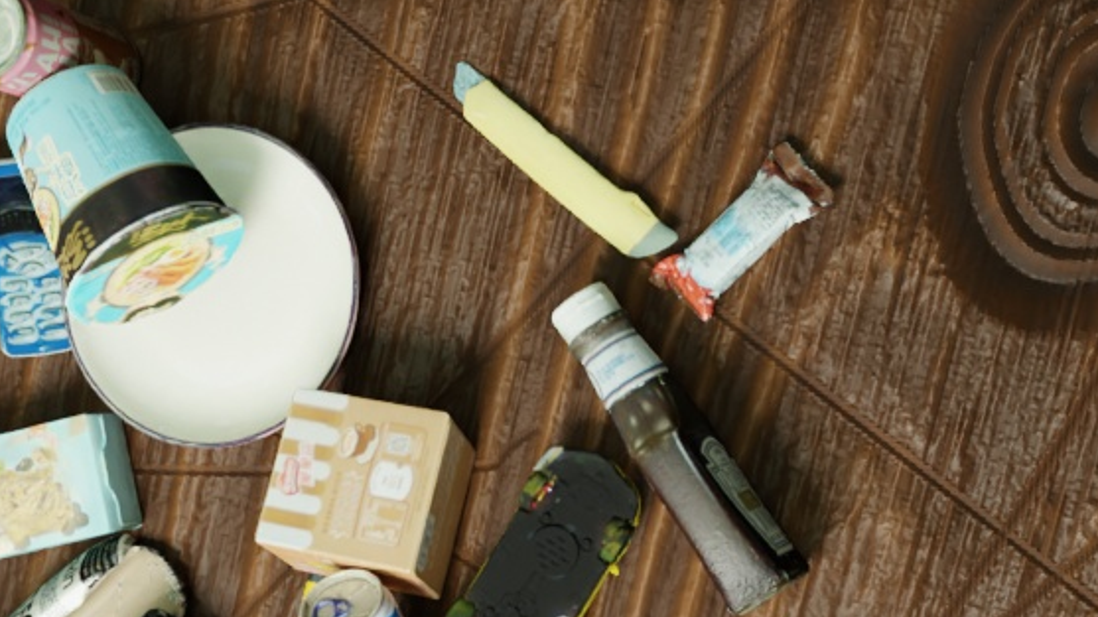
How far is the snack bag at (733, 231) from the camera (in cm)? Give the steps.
Edges: (678, 296), (810, 165)
True size ≈ 10.2 cm
Size in the image = √((810 - 678)² + (296 - 165)²) = 186 px
Focal length ≈ 1810 px
Distance from the camera = focal length · true size / size in the image = 1810 · 10.2 / 186 = 99.3 cm
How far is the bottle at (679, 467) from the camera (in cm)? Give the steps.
Edges: (564, 300), (773, 593)
True size ≈ 19.6 cm
Size in the image = √((773 - 564)² + (593 - 300)²) = 360 px
Distance from the camera = focal length · true size / size in the image = 1810 · 19.6 / 360 = 98.5 cm
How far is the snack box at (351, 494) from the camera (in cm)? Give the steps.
Edges: (270, 470), (462, 512)
True size ≈ 11.2 cm
Size in the image = √((462 - 270)² + (512 - 470)²) = 197 px
Distance from the camera = focal length · true size / size in the image = 1810 · 11.2 / 197 = 102.9 cm
